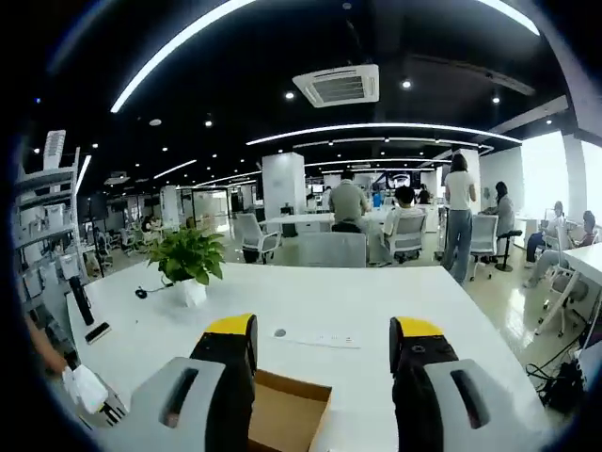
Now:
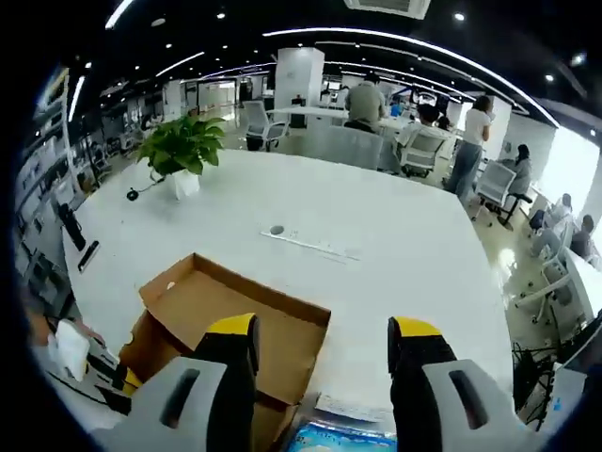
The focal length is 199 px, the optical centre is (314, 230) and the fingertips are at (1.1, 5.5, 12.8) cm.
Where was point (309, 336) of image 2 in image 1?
[312, 410]
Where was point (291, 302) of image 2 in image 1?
[292, 383]
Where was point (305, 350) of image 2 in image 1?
[307, 421]
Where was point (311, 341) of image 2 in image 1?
[313, 413]
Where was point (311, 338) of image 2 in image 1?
[313, 411]
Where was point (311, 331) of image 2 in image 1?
[313, 406]
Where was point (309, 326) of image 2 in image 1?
[311, 402]
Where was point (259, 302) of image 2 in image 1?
[262, 386]
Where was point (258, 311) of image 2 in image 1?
[261, 390]
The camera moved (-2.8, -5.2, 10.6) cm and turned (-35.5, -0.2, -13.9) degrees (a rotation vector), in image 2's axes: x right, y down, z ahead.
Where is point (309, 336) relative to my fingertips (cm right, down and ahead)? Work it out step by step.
Same point in image 1: (312, 410)
Lens distortion: too large to triangulate
Depth by eye ≈ 26.8 cm
Right of the camera ≈ -0.8 cm
Down from the camera ≈ 16.0 cm
Offset = (right, down, depth) - fingertips = (-0.8, 16.0, 26.8) - (1.1, 5.5, 12.8) = (-1.9, 10.5, 14.0) cm
Between the fingers? no
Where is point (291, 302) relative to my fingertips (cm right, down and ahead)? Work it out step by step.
Same point in image 1: (292, 383)
Lens distortion: too large to triangulate
Depth by eye ≈ 28.7 cm
Right of the camera ≈ -3.6 cm
Down from the camera ≈ 11.1 cm
Offset = (right, down, depth) - fingertips = (-3.6, 11.1, 28.7) - (1.1, 5.5, 12.8) = (-4.7, 5.6, 15.9) cm
Between the fingers? no
